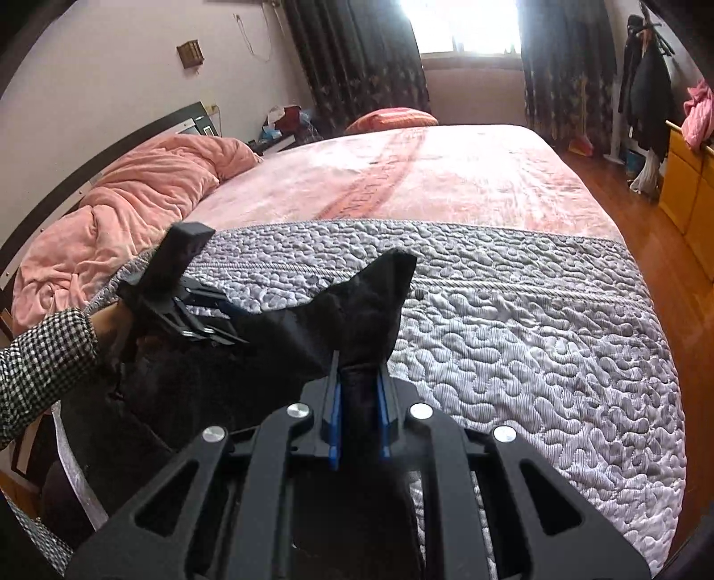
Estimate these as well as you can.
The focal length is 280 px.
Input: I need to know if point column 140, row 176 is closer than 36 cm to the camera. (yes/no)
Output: No.
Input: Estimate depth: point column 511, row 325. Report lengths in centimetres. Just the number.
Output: 28.1
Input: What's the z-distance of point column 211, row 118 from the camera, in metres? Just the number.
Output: 1.575
